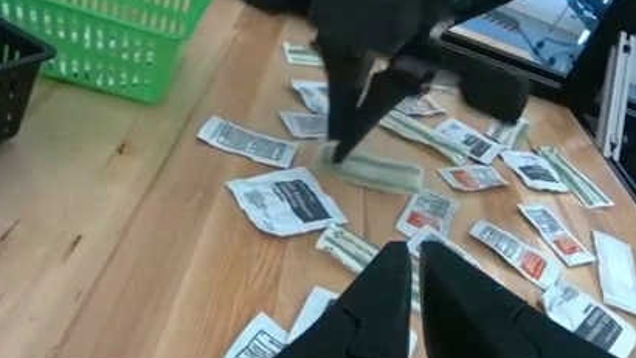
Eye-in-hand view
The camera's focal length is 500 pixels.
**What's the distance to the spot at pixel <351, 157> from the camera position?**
36.6 centimeters

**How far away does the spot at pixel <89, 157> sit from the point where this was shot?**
28.8 centimeters

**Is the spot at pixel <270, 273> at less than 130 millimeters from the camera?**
no

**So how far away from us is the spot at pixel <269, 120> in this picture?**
37.5 centimeters

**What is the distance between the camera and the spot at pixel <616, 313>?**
30.8 centimeters

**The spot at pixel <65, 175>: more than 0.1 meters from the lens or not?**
yes

